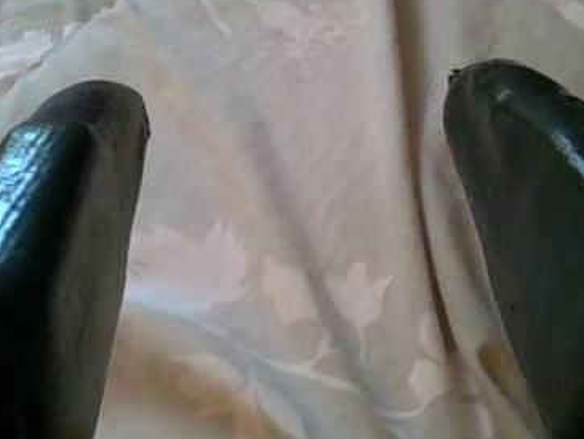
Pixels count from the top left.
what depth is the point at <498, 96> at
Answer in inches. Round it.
approx. 3 in
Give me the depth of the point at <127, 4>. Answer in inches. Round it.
approx. 15 in
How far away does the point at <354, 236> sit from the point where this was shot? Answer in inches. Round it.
approx. 10 in
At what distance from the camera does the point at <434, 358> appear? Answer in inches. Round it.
approx. 8 in
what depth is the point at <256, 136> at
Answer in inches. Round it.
approx. 12 in
